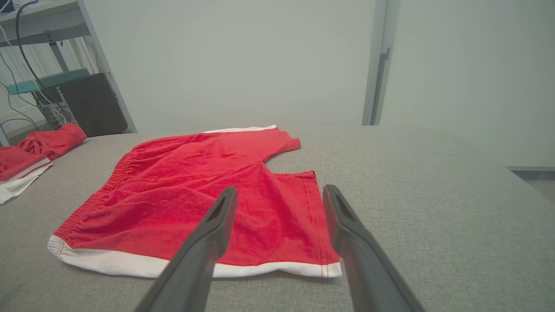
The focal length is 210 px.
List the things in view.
Red and white garment, bunched red fabric, grey surface, gripper fingers, cables, pale panels
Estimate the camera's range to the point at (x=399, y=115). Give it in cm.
75.7
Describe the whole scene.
A red garment with white trim lies spread out on a grey surface, with two dark gripper fingers reaching in from the bottom edge. More red and white fabric is bunched up at the left. Behind are pale walls or panels, with some cables and equipment at the upper left.
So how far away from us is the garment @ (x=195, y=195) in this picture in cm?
26.4
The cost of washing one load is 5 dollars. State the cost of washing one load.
Washing one load costs 5 dollars.
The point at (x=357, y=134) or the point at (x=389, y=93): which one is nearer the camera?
point at (x=357, y=134)
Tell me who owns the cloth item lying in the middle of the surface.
Can't tell from the photo.
